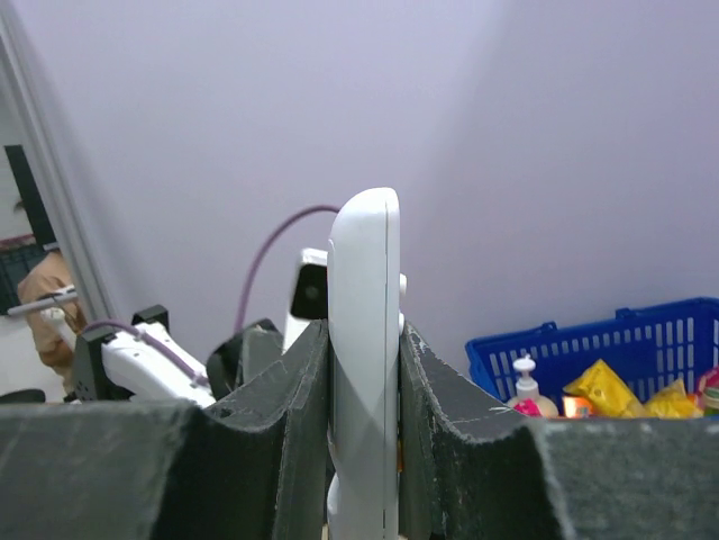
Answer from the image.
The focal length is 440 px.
Looking at this photo, would you say the spot at pixel (x=431, y=367) is nearer to the camera than the spot at pixel (x=609, y=294)? Write 1 for yes and 0 for no.
1
How much farther than the spot at pixel (x=278, y=477) is the spot at pixel (x=417, y=437) from the camera?
23 mm
What is the distance between the camera and the spot at pixel (x=311, y=182)?
704 mm
quick q: the spot at pixel (x=655, y=351) under 1300 mm from the cam? Write 1 for yes and 0 for no.
1
Please tell me the depth of the spot at pixel (x=517, y=46) as seen from the camera.
638 mm
Next, the distance between the spot at pixel (x=278, y=477) and the spot at pixel (x=609, y=294).
775 mm
distance the spot at pixel (x=655, y=351) and the spot at pixel (x=417, y=437)
764 mm
how far is it the spot at pixel (x=431, y=367) to the spot at pixel (x=517, y=46)
675 mm
